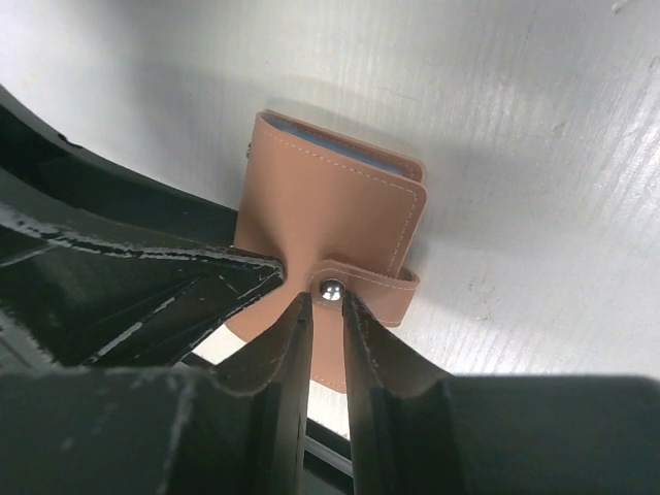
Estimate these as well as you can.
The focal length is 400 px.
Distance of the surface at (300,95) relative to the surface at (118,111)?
Just about 4.6 inches.
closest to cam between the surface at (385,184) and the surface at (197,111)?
The surface at (385,184) sits closer.
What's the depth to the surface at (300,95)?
6.4 inches, roughly.
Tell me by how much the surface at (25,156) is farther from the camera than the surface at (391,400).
The surface at (25,156) is 3.8 inches farther back.
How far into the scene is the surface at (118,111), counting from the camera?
Looks like 8.5 inches.
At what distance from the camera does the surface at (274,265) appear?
Looks like 6.4 inches.
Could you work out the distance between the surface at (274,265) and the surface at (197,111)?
Around 3.4 inches.
